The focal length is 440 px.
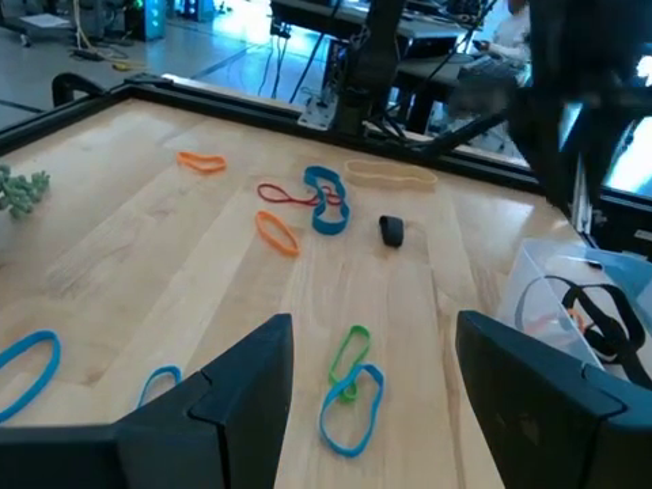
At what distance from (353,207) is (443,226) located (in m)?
0.116

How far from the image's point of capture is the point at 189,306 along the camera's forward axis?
0.344 meters

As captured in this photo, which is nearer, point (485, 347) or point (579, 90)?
point (485, 347)

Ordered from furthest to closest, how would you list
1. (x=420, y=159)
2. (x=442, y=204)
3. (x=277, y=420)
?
(x=420, y=159), (x=442, y=204), (x=277, y=420)

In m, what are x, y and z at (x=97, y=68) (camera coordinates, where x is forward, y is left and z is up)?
(3.410, 1.766, 1.357)

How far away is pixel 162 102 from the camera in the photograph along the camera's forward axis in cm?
71.6

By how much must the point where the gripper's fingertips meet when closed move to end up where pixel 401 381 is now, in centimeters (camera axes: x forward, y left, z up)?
(21.4, -4.4, -8.1)

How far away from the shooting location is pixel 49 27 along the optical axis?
3.538 m

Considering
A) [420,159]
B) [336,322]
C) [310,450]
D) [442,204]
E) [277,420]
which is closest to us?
[277,420]

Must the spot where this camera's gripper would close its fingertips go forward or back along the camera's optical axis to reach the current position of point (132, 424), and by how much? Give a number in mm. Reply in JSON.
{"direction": "back", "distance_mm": 52}

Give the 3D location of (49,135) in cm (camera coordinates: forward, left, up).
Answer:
(54.2, 33.9, 13.4)

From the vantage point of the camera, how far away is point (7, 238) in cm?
36.8

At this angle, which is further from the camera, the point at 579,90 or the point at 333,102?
the point at 333,102

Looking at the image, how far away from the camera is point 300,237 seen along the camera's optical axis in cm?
46.3

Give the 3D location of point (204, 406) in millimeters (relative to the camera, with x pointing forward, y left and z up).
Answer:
(62, 17, -23)

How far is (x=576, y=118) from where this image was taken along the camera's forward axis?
0.316 meters

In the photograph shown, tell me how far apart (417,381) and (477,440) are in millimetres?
57

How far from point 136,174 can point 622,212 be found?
2.423 ft

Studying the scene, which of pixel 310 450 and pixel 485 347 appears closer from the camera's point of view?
pixel 485 347

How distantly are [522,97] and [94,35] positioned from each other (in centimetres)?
450.1

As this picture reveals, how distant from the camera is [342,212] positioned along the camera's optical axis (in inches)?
20.46

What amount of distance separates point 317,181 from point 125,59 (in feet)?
12.006

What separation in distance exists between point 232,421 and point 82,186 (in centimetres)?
47.1

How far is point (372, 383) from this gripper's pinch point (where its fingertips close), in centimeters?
22.2

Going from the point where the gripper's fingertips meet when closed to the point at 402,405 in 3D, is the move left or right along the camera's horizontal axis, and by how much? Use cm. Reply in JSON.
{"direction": "right", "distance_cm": 4.2}

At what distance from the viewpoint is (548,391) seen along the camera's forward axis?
0.068 metres

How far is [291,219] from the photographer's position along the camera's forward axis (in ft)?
1.604
